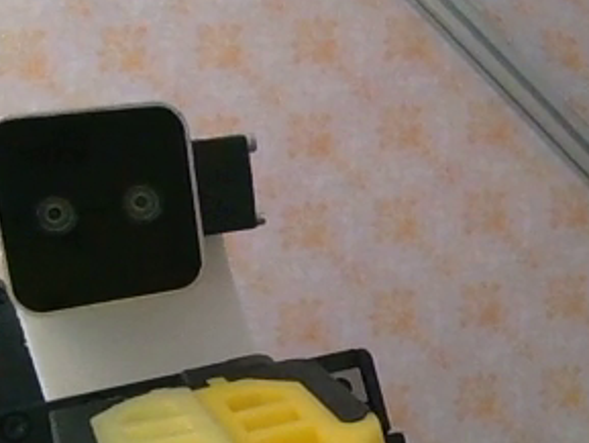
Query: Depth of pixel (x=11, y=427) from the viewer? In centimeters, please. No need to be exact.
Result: 17
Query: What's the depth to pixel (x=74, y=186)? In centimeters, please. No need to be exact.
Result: 17
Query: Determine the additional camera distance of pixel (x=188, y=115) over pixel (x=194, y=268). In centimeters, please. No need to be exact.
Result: 61
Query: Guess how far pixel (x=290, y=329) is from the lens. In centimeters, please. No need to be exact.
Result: 78
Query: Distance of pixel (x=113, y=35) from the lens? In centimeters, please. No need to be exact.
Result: 79
